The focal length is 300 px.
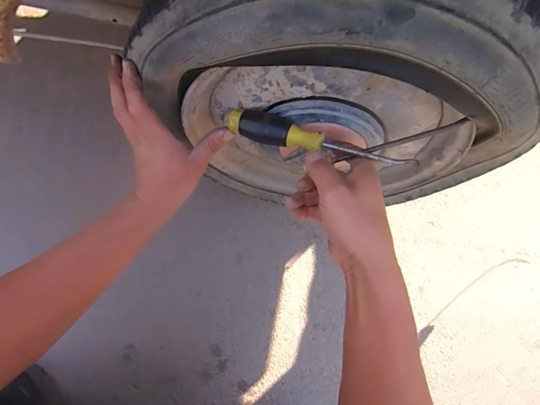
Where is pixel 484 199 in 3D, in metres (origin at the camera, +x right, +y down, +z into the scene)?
(0.463, -0.007, 0.649)

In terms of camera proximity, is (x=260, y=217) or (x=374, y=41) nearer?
(x=374, y=41)

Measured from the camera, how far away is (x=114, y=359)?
0.561 meters

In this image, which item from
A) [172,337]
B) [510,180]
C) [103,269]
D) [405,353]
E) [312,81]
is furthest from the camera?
[510,180]

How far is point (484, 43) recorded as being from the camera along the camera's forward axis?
0.658ft

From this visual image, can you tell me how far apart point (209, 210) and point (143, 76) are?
1.254 ft

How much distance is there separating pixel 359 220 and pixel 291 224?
0.376m

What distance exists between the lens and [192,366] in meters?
0.555

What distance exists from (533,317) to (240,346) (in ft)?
1.882

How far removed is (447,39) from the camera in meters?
0.199

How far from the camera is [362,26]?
198mm

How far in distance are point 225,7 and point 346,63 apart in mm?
94

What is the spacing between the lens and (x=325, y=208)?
0.256 metres

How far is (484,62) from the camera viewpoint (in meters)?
0.207

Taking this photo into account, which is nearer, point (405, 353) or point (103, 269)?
point (405, 353)

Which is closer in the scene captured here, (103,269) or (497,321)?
(103,269)

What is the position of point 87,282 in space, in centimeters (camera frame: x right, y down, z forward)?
(-18.3, 7.9, 30.0)

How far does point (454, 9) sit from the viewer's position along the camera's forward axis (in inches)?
7.35

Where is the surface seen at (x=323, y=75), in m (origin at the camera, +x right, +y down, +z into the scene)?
(0.048, -0.115, 0.272)

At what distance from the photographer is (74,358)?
1.828 ft

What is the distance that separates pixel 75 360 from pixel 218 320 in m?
0.269

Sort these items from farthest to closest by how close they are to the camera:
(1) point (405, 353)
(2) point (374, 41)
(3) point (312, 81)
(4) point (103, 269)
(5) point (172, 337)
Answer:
(5) point (172, 337) → (4) point (103, 269) → (3) point (312, 81) → (1) point (405, 353) → (2) point (374, 41)

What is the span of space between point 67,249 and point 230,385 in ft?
1.325
